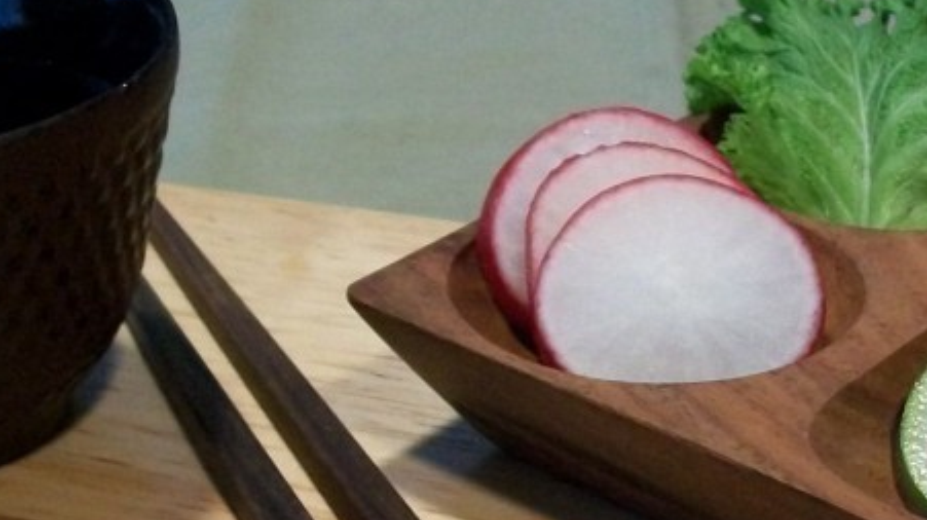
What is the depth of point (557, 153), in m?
0.404
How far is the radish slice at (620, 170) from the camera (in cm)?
39.8
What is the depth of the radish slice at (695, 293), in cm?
38.4
